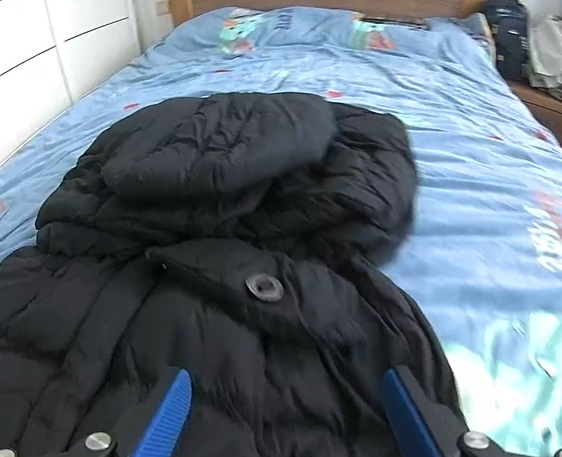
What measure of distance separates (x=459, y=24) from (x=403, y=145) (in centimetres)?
141.2

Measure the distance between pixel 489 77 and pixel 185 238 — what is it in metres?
1.29

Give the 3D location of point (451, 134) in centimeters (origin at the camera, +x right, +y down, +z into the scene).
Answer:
(35.5, -20.9, 67.1)

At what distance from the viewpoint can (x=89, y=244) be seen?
1.270 feet

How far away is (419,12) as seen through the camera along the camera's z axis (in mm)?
1440

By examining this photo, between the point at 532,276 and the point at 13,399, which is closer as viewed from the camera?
the point at 13,399

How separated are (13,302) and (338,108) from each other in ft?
1.77

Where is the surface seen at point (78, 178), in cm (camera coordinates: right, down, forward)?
(-30.7, -8.6, 47.3)

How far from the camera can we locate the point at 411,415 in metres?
0.08

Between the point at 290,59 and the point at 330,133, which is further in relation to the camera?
the point at 290,59

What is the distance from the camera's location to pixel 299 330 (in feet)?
0.89

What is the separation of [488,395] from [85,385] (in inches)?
14.59

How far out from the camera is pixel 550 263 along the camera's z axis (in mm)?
386

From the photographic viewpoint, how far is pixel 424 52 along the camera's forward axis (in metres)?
1.18

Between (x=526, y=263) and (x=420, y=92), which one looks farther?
(x=420, y=92)

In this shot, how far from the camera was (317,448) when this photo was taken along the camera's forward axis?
0.706ft

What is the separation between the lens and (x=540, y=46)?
1212 mm

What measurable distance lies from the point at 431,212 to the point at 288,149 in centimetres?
23.7

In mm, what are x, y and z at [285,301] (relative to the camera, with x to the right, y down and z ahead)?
(4, 60, 287)

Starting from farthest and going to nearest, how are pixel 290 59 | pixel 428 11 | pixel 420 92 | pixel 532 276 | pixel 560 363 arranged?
pixel 428 11, pixel 290 59, pixel 420 92, pixel 532 276, pixel 560 363

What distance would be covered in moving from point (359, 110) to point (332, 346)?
0.40 m

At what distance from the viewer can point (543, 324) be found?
12.52 inches

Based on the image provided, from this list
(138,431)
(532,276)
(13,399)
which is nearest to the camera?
(138,431)
